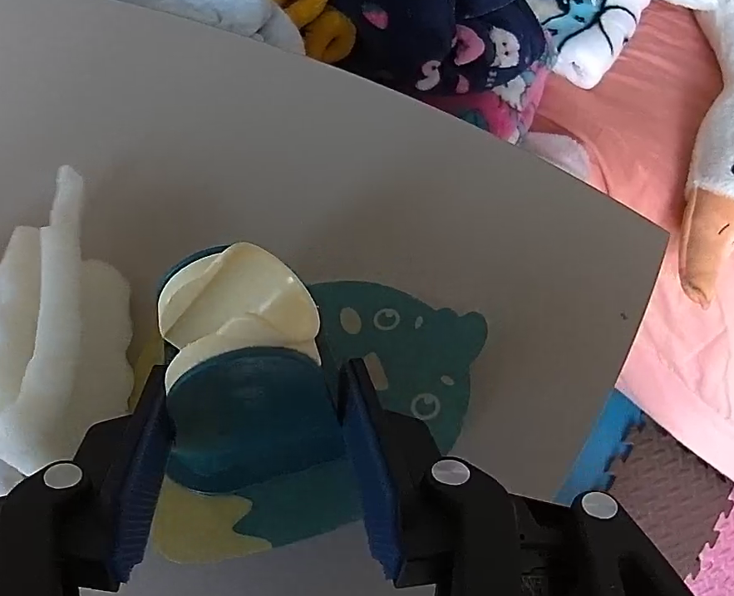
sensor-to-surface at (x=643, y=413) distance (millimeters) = 852
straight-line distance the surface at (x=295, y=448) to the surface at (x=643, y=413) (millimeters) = 936
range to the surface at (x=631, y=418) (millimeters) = 853
